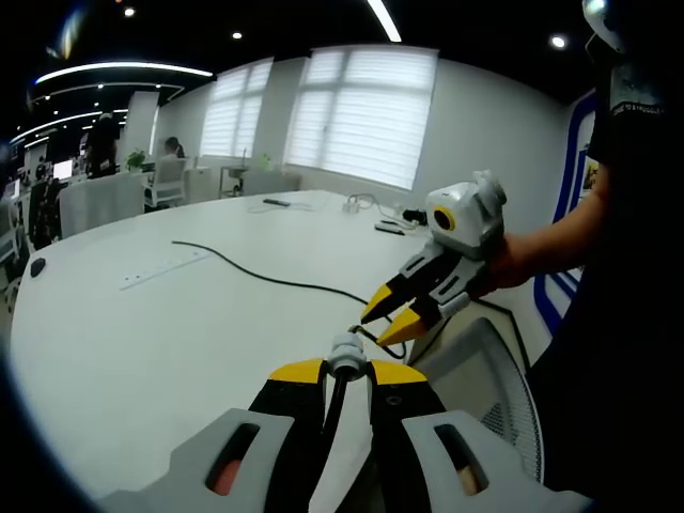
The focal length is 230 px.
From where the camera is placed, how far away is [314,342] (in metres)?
0.38

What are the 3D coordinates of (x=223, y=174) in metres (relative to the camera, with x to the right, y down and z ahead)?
(-1.963, -1.350, 3.097)

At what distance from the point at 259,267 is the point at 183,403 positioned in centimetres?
41.7

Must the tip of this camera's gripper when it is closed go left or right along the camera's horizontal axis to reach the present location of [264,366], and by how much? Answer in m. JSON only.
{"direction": "left", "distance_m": 0.130}

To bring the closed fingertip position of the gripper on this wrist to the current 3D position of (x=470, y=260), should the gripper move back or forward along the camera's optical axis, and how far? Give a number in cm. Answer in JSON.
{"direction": "forward", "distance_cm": 9.5}

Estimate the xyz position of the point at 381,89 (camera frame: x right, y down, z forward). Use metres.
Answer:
(0.416, -1.993, 2.101)

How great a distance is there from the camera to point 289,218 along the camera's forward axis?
3.453 feet

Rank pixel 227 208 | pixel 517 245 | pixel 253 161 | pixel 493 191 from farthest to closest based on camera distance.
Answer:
1. pixel 253 161
2. pixel 227 208
3. pixel 517 245
4. pixel 493 191

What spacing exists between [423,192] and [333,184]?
108.6cm

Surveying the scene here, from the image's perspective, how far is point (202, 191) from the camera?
2.98m

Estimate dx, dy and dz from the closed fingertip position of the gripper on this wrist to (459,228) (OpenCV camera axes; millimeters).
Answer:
(106, -88, 84)

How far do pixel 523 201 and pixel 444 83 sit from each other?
60.59 inches

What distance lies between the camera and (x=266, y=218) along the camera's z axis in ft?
3.24

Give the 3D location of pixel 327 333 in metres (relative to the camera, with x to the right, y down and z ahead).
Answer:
(-0.034, 0.143, 0.412)

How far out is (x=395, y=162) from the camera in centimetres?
231.3

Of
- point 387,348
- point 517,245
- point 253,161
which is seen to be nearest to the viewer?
point 517,245

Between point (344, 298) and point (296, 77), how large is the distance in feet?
11.22

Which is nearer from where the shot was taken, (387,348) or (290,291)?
(387,348)

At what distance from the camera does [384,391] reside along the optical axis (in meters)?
0.08

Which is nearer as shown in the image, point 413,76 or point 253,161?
point 413,76

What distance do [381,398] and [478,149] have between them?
2542 millimetres

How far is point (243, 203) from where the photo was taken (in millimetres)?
1165

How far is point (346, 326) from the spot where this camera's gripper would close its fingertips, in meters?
0.34

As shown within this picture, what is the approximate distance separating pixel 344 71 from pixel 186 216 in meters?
2.71

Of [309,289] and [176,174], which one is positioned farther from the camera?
[176,174]

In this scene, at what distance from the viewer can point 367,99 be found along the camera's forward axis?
221.0 cm

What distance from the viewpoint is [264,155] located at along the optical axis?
9.749ft
